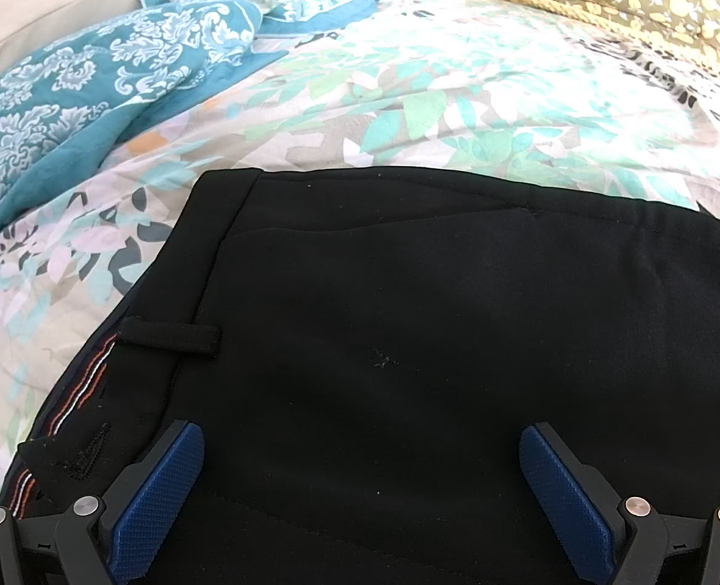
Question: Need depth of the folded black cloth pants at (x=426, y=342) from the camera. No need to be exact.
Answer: I'd say 5 in.

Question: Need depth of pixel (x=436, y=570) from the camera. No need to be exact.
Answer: I'd say 3 in.

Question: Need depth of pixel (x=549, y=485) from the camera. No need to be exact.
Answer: I'd say 3 in.

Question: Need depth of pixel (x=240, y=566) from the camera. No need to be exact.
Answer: I'd say 3 in.

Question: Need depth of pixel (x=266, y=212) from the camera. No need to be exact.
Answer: I'd say 7 in.

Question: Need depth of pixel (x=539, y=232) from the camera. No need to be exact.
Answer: I'd say 6 in.

